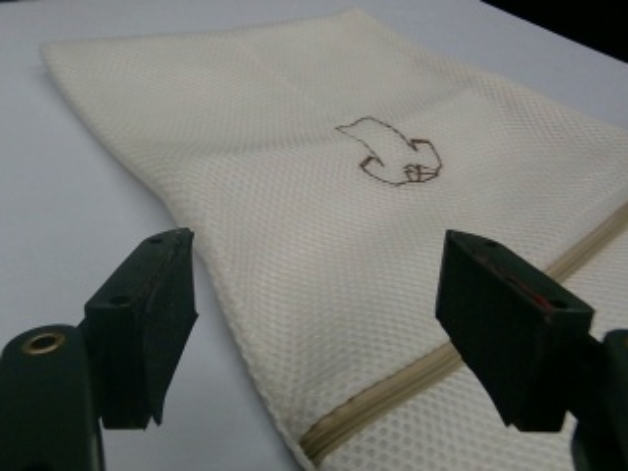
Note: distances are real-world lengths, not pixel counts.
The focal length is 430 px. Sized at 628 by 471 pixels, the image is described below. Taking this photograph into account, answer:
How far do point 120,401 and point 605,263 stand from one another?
0.855ft

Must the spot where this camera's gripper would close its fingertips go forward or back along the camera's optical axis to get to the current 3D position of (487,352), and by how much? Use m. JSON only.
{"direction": "back", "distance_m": 0.026}

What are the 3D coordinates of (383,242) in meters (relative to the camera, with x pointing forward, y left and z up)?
(0.221, -0.035, -0.003)

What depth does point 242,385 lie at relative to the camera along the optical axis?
156 millimetres

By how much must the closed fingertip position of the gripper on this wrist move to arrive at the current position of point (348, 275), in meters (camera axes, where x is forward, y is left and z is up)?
(0.088, -0.016, -0.011)

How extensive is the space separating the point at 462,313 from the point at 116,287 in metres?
0.071

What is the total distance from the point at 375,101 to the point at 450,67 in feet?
0.348

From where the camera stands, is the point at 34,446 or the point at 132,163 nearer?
the point at 34,446

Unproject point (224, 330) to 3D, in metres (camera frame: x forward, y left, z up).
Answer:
(0.170, 0.036, -0.039)

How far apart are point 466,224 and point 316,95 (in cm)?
14.0

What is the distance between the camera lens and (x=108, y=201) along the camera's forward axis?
0.664ft

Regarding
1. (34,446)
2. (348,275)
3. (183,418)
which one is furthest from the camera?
(348,275)

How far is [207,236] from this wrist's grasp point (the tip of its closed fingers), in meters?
0.098

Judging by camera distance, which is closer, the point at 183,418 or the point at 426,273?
the point at 183,418

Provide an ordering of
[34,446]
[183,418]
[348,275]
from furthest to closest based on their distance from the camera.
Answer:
[348,275] → [183,418] → [34,446]

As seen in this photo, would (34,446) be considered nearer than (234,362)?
Yes

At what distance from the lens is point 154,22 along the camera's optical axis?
0.356 meters

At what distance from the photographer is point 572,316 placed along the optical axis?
7.2cm

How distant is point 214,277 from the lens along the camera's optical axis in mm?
184

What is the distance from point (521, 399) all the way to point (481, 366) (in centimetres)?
1.2

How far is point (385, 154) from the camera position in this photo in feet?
0.894

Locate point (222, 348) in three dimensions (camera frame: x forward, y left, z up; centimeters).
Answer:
(16.4, 3.6, -4.4)

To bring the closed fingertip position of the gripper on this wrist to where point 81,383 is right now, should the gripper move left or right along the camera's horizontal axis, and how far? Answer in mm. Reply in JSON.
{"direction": "left", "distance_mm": 31}

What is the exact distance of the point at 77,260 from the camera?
0.574ft

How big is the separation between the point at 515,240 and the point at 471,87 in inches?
6.85

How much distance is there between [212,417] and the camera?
14.5cm

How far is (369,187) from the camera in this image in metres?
0.249
